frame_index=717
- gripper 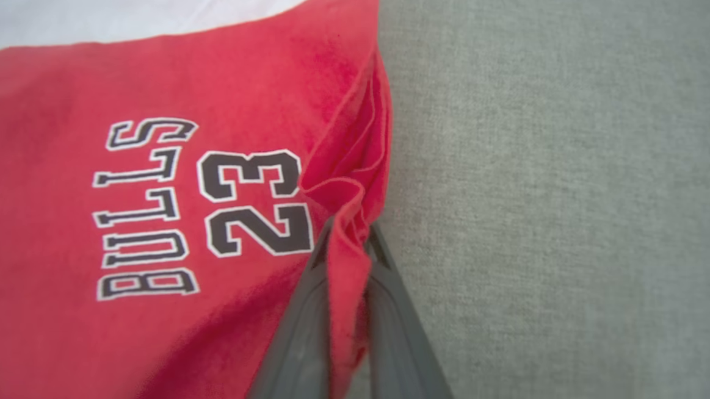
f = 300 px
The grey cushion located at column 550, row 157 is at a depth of 4.1 inches.
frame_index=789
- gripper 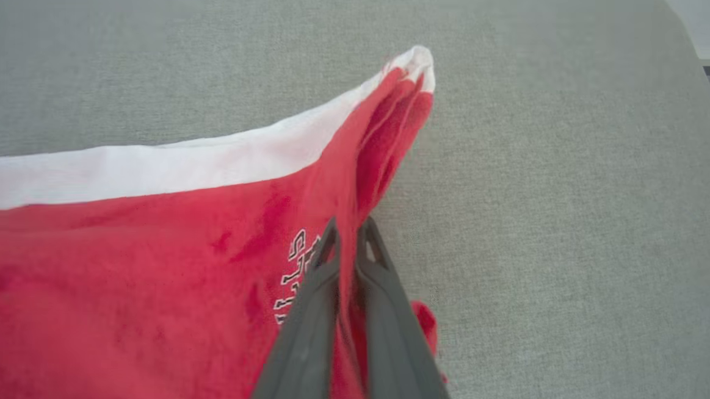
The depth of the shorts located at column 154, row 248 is 6.6 inches.
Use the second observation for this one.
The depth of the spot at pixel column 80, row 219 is 6.9 inches.
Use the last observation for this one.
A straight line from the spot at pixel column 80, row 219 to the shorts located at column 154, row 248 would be 2.1 inches long.
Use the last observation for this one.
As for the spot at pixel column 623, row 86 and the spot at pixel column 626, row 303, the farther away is the spot at pixel column 623, row 86.
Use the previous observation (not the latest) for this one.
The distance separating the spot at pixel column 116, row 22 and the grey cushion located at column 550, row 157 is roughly 7.5 inches.
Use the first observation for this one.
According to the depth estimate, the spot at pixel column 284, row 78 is 4.8 inches from the camera.
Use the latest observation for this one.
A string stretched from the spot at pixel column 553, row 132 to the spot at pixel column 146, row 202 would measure 10.5 inches.
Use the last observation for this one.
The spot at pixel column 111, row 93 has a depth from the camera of 8.1 inches.
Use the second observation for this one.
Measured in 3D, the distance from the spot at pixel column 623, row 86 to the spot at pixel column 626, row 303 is 6.4 inches.
